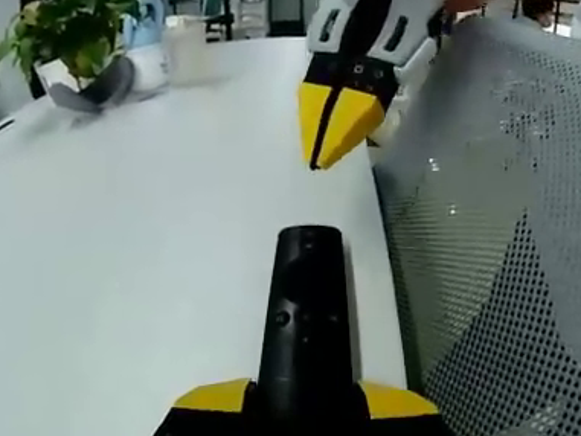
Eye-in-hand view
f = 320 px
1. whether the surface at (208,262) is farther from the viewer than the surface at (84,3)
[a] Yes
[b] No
b
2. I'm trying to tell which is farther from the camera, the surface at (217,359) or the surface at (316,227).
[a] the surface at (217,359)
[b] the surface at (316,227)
b
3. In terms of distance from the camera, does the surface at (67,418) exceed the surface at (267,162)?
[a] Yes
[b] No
b
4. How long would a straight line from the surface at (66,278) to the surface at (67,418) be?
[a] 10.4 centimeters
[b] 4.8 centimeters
a
